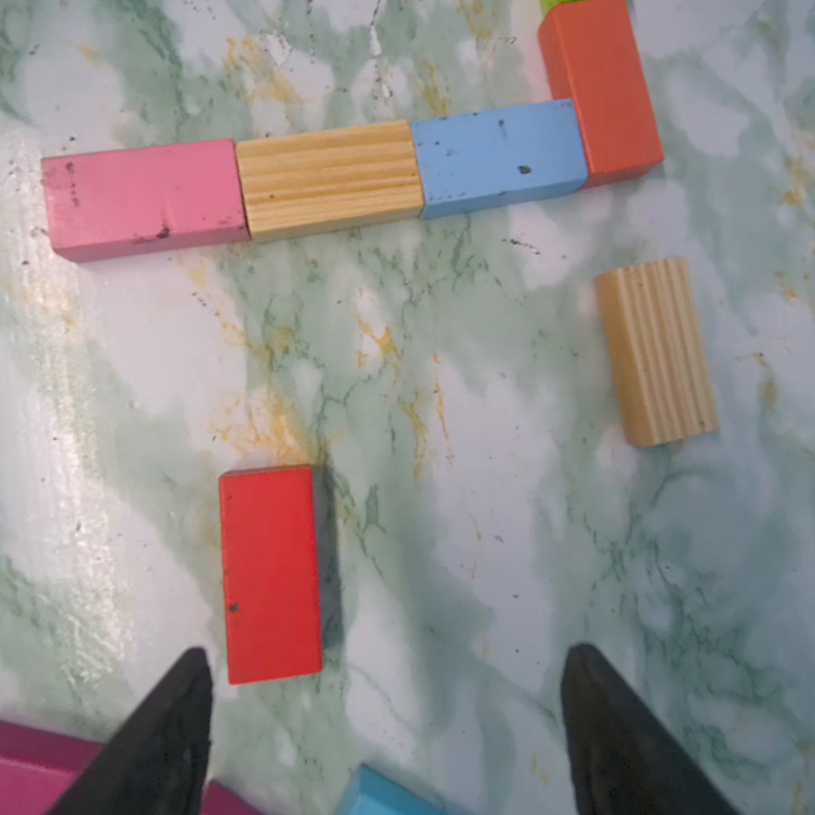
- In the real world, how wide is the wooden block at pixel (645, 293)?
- 3.3 centimetres
